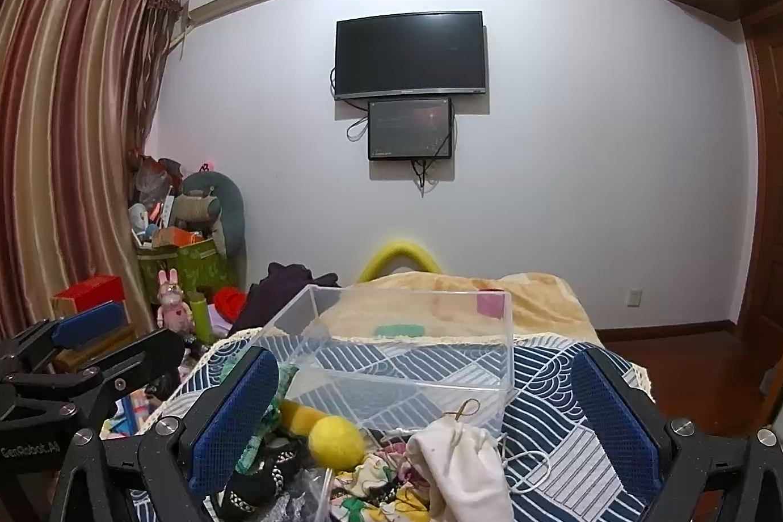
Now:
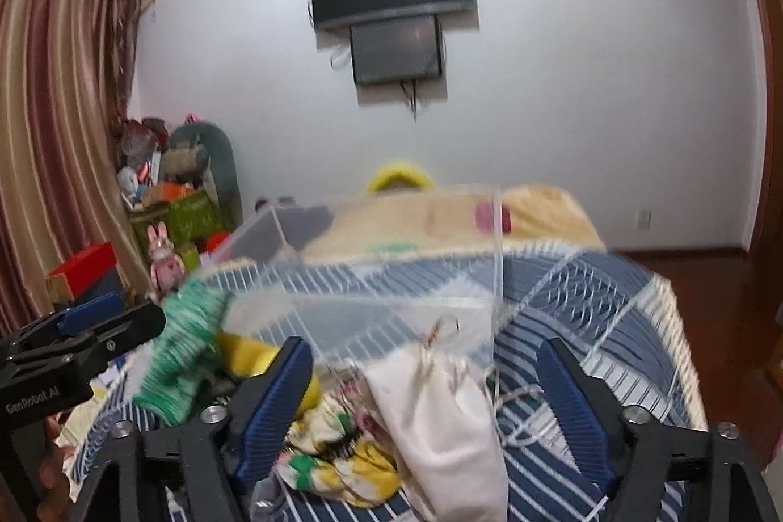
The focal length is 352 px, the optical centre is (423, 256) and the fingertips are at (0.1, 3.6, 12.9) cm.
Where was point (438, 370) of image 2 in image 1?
[466, 437]
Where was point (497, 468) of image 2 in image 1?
[507, 506]
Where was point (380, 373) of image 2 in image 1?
[427, 437]
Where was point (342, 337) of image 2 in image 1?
[376, 408]
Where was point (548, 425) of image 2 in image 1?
[542, 478]
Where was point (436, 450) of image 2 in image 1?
[466, 491]
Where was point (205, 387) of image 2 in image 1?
[264, 441]
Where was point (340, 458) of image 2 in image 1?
[382, 501]
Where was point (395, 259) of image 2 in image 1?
[415, 343]
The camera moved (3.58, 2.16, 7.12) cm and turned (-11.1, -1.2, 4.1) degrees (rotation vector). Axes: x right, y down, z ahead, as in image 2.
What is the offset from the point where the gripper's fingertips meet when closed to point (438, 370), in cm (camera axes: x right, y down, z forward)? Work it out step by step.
Match in image 1: (466, 437)
Lens distortion: too large to triangulate
Estimated depth: about 17.0 cm
Right of the camera: about 0.8 cm
Down from the camera: about 5.7 cm
From the fingertips = (right, down, depth) - fingertips = (0.8, 5.7, 17.0) - (0.1, 3.6, 12.9) = (0.7, 2.1, 4.1) cm
Would closing now pinch that exact spot? no
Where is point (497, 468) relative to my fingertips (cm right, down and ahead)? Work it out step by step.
Match in image 1: (507, 506)
Lens distortion: too large to triangulate
Estimated depth: about 14.4 cm
Right of the camera: about 3.6 cm
Down from the camera: about 10.2 cm
From the fingertips = (right, down, depth) - fingertips = (3.6, 10.2, 14.4) - (0.1, 3.6, 12.9) = (3.5, 6.6, 1.5) cm
Would closing now pinch that exact spot? no
